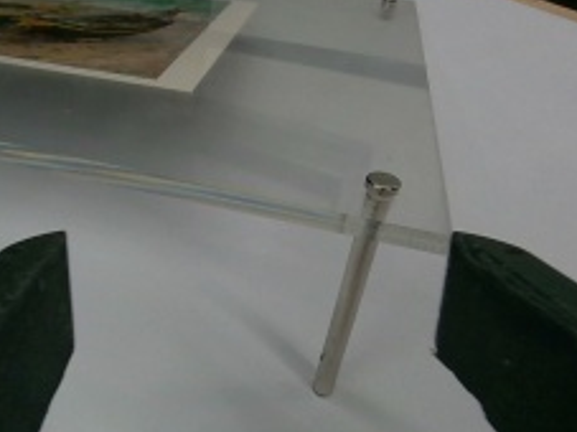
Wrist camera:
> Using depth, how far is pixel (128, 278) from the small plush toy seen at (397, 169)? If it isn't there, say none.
none
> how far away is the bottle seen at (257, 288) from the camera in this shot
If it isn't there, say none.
none
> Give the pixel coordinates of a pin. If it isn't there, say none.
(352, 290)
